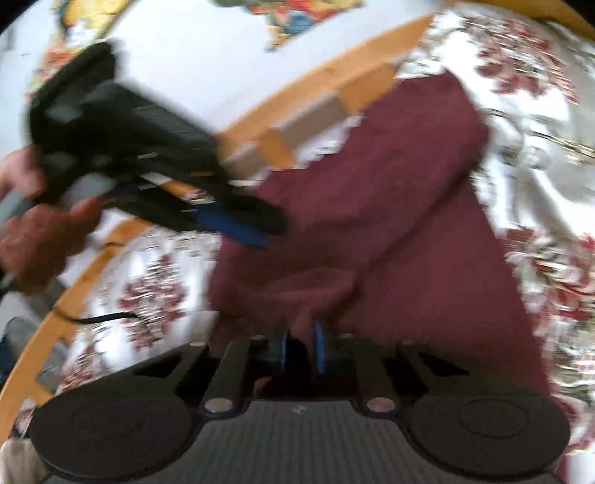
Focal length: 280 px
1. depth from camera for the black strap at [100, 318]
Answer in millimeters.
428 millimeters
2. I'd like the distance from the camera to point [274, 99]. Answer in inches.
17.9 inches
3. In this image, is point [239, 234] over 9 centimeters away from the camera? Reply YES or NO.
YES
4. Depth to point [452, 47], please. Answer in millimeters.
250 millimeters
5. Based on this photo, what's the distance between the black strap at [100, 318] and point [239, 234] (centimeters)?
48.1 centimeters
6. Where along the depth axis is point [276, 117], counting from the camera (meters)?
0.475 meters
